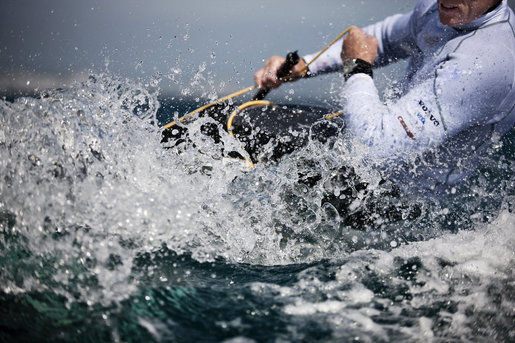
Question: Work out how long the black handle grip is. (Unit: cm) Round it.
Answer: 13

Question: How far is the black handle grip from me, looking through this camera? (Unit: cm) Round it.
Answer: 91

